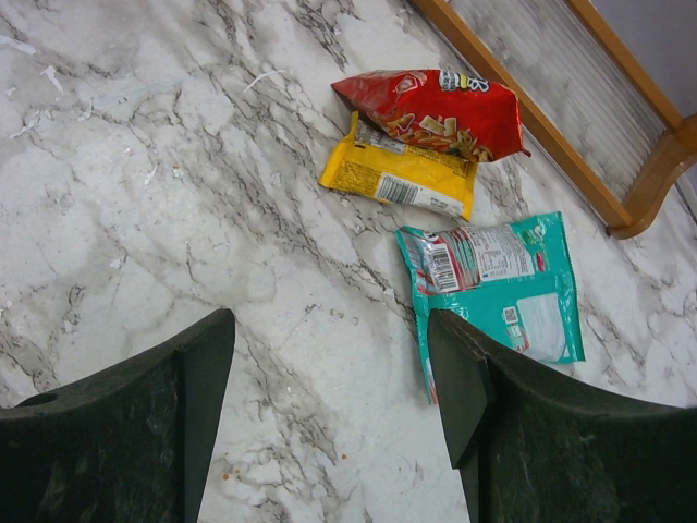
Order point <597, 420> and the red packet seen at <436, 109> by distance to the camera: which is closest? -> point <597, 420>
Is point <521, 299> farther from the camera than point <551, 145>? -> no
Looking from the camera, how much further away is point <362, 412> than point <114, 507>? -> 24.1 cm
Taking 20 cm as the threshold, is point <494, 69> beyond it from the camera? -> yes
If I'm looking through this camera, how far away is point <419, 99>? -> 27.5 cm
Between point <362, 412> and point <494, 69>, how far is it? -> 31.6 cm
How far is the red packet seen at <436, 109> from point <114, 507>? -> 27.4 cm
